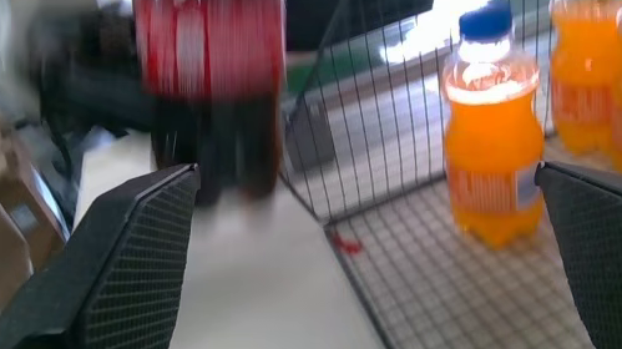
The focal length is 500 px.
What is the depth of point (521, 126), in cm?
28.6
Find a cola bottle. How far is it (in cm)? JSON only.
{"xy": [210, 13], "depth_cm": 16.8}
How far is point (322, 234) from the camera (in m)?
0.388
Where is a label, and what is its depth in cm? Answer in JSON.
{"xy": [215, 44], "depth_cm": 17.1}
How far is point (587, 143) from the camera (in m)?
0.377
